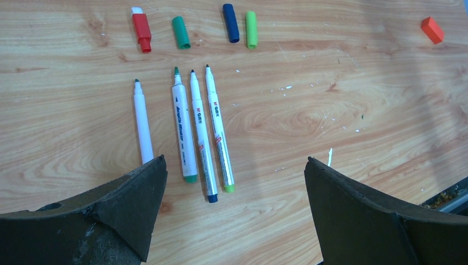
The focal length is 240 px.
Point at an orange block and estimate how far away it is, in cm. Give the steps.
Location: (432, 28)
Endpoints: (423, 19), (441, 41)
Size in pixels = sqrt((441 - 423)**2 + (41 - 19)**2) = 28 px
True size ~ 5.6 cm
Depth = focal length * true size / size in pixels = 240 * 5.6 / 28 = 48.0 cm
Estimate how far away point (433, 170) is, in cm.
40.4
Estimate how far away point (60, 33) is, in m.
0.200
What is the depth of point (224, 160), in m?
0.237
